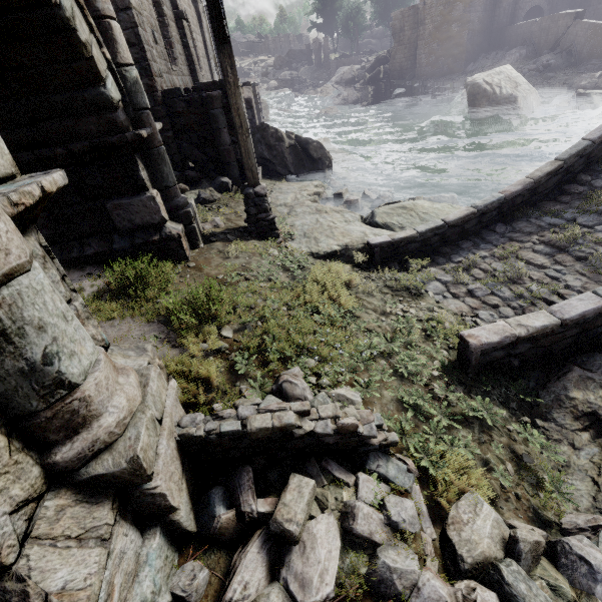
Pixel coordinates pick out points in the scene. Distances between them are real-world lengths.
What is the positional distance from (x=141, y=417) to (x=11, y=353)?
95cm

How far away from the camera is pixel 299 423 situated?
299cm

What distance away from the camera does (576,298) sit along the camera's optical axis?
4.87 metres

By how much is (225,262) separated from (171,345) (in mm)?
2493

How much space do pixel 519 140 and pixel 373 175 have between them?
10942mm

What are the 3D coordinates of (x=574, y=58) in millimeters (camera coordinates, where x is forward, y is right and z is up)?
(26237, 21737, 19274)

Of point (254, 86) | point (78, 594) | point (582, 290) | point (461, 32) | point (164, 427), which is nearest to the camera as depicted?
point (78, 594)

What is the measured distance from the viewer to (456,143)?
22.7 meters

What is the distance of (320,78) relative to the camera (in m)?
59.0

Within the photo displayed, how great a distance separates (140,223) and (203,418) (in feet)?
15.2

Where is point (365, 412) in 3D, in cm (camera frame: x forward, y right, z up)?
(336, 67, -117)

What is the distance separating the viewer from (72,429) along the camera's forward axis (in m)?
2.01

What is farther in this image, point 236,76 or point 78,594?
point 236,76

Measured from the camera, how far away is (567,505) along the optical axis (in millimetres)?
3360

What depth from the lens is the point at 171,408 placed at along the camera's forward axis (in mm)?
2876

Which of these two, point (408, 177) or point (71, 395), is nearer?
point (71, 395)

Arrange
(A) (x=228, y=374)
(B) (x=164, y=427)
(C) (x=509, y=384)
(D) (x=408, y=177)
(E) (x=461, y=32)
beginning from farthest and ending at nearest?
(E) (x=461, y=32), (D) (x=408, y=177), (C) (x=509, y=384), (A) (x=228, y=374), (B) (x=164, y=427)

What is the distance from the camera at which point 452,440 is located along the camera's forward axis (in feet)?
12.2

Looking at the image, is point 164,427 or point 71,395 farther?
point 164,427

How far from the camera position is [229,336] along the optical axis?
192 inches

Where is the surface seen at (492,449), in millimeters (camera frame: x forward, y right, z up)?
(3990, 2365, -1842)

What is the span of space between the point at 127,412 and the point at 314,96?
48425mm

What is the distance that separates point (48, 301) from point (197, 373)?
2522mm
